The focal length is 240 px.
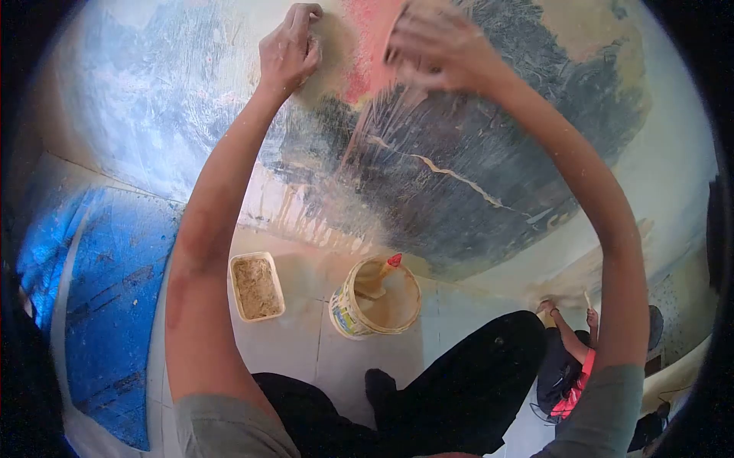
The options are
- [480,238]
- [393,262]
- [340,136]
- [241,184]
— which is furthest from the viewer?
[480,238]

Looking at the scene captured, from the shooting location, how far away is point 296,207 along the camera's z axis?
1.801 ft

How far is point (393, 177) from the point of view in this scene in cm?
45.0

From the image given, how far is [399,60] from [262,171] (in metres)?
0.35

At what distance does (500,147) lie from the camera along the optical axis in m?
0.36

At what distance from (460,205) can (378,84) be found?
0.32 m

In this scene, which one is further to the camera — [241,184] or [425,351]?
[425,351]

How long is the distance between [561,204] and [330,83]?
0.59 m

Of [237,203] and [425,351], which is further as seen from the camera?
[425,351]

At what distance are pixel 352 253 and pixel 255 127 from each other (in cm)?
51.1

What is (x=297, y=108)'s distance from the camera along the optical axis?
0.34 m

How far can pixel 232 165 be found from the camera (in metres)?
0.20

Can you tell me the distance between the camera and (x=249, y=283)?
0.54 metres

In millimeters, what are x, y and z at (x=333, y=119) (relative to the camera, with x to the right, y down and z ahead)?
(-50, -190, 355)

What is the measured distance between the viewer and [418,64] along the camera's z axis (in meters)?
0.26

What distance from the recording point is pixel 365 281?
612mm

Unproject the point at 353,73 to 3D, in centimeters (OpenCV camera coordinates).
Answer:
(-1.5, -23.3, 28.4)

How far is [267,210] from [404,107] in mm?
416

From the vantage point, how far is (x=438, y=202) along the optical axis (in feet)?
1.62

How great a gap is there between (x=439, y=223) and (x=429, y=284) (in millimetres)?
300

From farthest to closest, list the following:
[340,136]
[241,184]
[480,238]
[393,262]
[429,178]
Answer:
[480,238]
[393,262]
[429,178]
[340,136]
[241,184]

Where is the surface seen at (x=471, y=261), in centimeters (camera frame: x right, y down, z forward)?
(34.5, 8.8, 69.8)

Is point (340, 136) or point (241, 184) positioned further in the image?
point (340, 136)
